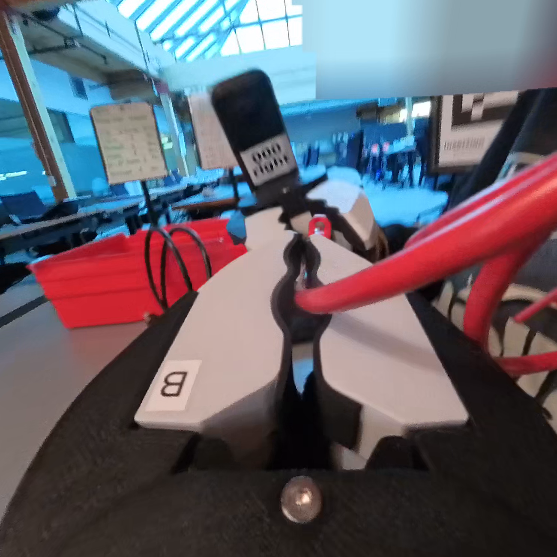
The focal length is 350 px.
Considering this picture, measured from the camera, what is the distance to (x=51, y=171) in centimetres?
435.8

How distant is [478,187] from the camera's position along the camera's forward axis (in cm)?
32.2

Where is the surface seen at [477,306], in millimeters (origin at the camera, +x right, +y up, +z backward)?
(48, -7, -78)

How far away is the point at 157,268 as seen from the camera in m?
0.46

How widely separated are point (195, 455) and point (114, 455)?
0.01m

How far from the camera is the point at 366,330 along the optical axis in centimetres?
8.2

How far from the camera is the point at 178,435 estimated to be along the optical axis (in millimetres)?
65

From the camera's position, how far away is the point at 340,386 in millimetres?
70

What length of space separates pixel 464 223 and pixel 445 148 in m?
0.76

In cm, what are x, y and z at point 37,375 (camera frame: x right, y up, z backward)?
(-26.3, -10.6, -41.3)

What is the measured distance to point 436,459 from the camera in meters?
0.06

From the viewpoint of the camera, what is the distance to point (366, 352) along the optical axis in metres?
0.08

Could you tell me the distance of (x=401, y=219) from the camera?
3.90 metres

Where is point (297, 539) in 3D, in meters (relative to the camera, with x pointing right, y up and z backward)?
(0.003, -0.034, -0.047)

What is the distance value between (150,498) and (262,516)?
1.7 cm
